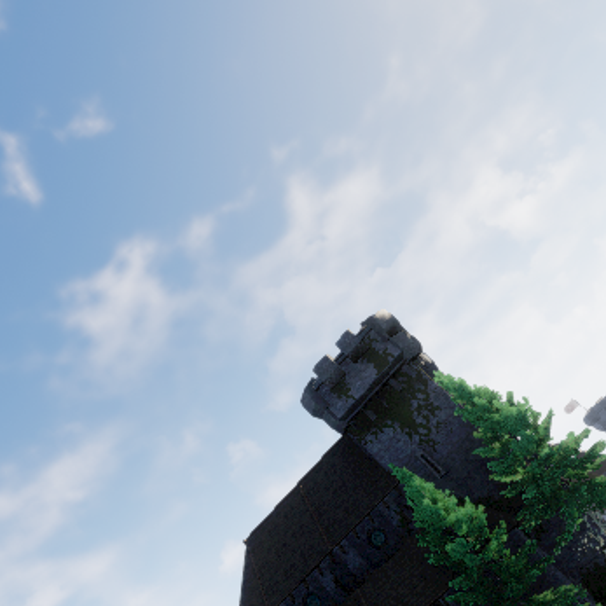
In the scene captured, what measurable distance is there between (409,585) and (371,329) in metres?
15.4

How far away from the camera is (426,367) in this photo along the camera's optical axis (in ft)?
114

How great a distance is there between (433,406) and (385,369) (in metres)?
3.69

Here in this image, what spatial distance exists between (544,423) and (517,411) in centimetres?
130

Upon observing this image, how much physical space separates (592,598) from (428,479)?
10.1 meters

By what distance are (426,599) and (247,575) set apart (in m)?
14.4

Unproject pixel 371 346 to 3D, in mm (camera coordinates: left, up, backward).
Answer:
(-4318, -3010, -35375)

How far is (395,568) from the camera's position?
2967 centimetres

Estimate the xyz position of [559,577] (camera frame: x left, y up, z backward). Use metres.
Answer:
(-12.45, -13.32, -25.62)

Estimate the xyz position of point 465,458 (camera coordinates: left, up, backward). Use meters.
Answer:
(-9.48, -9.20, -31.74)

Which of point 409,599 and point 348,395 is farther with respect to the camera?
point 348,395

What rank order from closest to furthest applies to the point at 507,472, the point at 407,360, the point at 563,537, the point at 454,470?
the point at 563,537 < the point at 507,472 < the point at 454,470 < the point at 407,360

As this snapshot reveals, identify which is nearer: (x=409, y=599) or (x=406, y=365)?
(x=409, y=599)

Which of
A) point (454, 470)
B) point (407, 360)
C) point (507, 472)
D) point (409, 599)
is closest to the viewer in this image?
point (507, 472)

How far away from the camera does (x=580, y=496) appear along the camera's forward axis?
74.5ft

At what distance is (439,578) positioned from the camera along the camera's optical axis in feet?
90.3

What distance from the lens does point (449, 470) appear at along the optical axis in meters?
31.9

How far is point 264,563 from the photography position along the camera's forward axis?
36.1 metres

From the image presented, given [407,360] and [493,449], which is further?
[407,360]

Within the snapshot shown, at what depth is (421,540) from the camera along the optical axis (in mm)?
25732

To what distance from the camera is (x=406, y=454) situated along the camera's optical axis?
109 ft

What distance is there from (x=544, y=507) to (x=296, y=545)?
16827 mm

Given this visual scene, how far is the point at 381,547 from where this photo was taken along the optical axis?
32174 mm
